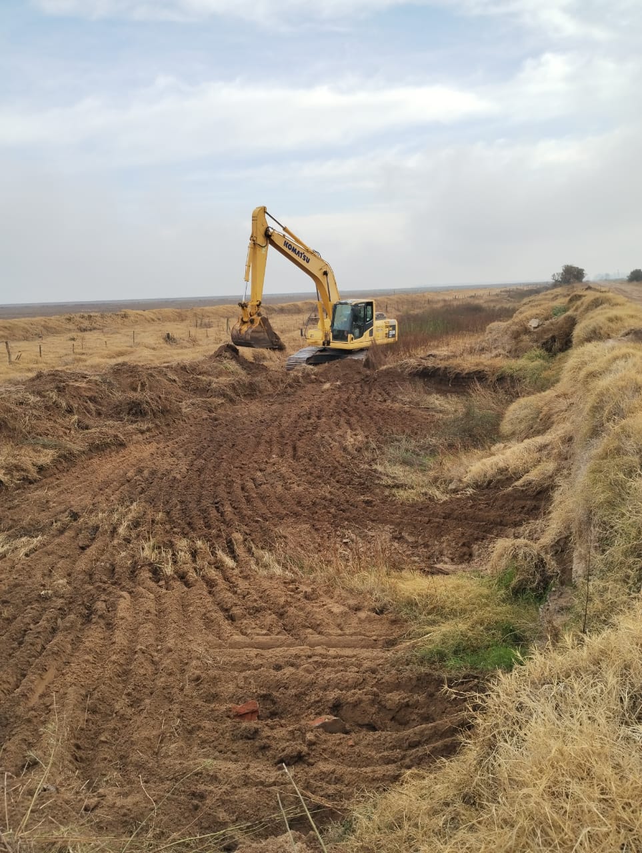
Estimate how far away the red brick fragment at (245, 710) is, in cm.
393.6
